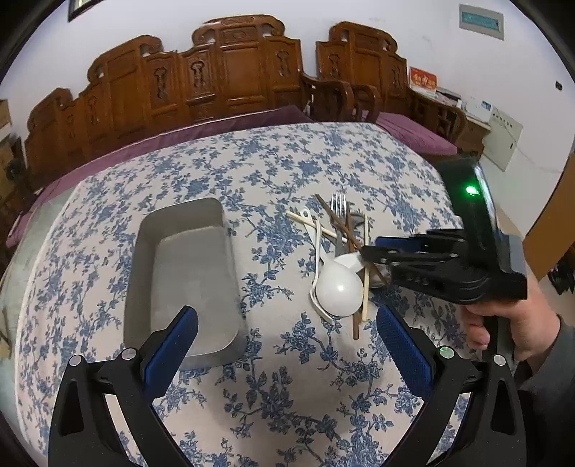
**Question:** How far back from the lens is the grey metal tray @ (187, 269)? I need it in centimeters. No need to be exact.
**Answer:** 27 cm.

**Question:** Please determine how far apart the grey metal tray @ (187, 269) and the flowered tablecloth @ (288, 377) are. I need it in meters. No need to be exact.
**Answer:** 0.18 m.

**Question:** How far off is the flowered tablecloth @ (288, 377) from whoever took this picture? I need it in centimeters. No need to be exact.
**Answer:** 19 cm.

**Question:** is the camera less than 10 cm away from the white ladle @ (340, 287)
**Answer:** No.

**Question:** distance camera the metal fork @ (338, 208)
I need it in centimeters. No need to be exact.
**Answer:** 35 cm.

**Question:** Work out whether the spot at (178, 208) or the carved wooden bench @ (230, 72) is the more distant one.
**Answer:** The carved wooden bench @ (230, 72).

